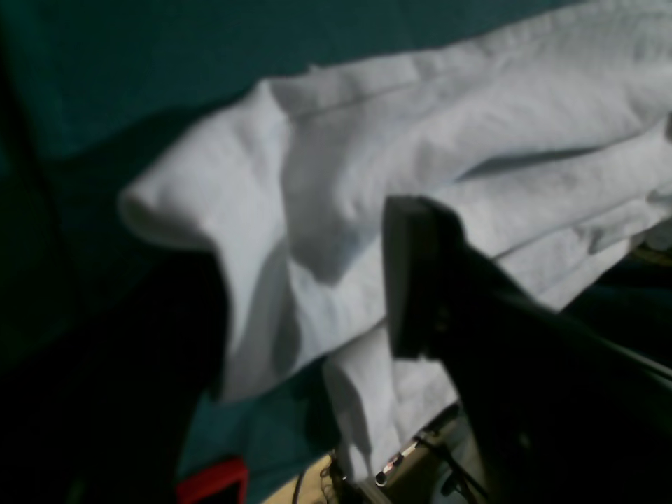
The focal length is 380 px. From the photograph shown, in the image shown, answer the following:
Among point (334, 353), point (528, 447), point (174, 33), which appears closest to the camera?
point (528, 447)

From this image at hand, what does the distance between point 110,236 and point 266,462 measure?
5.11 inches

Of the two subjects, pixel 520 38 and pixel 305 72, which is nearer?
pixel 305 72

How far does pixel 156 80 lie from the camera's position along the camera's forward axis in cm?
9.5

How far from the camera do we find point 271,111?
0.367 feet

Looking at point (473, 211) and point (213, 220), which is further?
point (473, 211)

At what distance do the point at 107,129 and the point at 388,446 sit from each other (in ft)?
0.576

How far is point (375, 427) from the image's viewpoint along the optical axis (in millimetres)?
167

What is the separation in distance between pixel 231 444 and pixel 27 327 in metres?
0.092

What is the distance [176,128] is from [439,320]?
0.275 ft

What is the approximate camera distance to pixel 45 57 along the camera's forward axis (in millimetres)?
81

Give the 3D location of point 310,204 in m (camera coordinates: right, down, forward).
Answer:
(-0.008, -0.015, 0.117)

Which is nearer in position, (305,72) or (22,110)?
(22,110)

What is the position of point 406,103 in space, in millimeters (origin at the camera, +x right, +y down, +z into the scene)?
(26, -54, 138)

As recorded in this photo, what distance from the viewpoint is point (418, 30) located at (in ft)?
0.452

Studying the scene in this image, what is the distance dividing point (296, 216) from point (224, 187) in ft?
0.091

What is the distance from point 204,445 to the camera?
0.490ft

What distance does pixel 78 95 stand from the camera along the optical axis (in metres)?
0.087

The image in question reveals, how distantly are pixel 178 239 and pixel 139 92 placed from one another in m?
0.039

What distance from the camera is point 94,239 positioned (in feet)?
0.328

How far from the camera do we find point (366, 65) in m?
0.129

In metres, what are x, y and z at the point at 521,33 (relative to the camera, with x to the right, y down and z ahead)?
(0.083, -0.098, 0.169)

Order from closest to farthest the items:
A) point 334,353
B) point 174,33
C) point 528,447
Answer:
point 528,447
point 174,33
point 334,353
